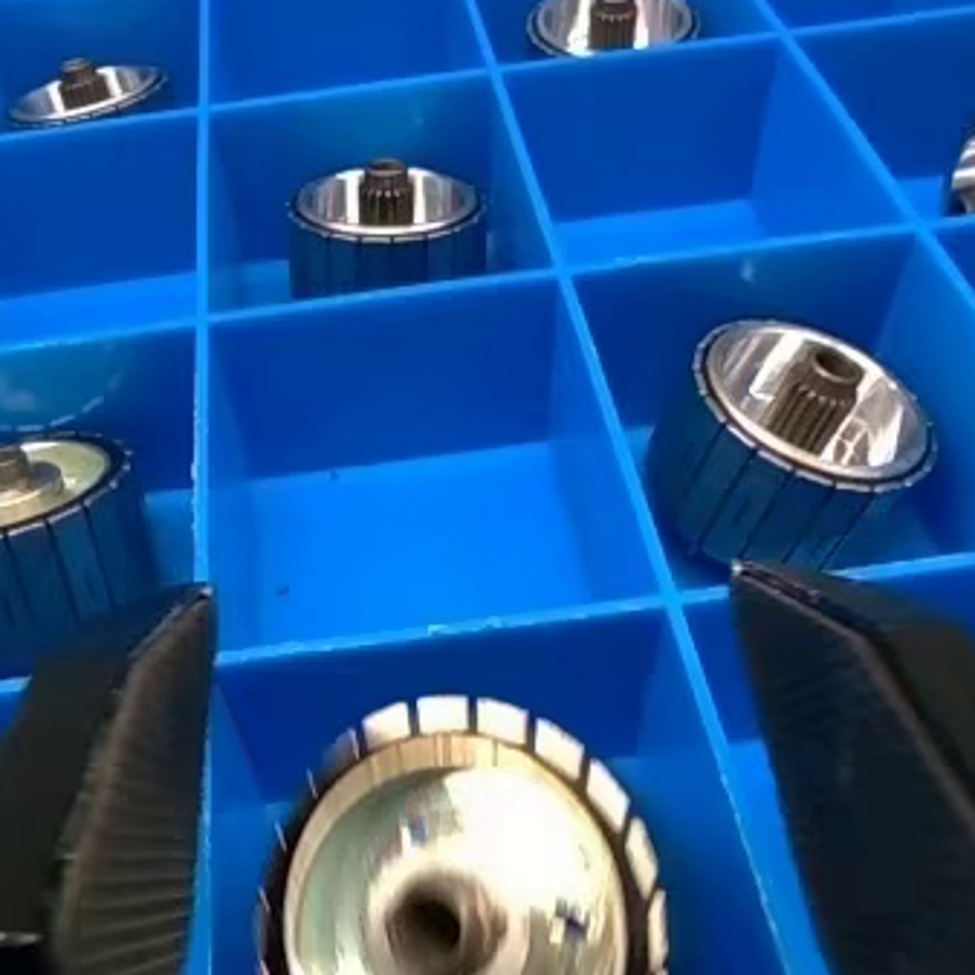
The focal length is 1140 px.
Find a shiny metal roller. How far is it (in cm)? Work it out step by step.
Location: (464, 904)
Edge pixels: (258, 915), (663, 915)
Apparent size = 663 - 258 = 405 px
Real size ≈ 4.0 cm
Depth = focal length * real size / apparent size = 1140 * 4.0 / 405 = 11.3 cm
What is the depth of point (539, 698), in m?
0.142
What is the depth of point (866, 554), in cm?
16.1
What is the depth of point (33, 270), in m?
0.218
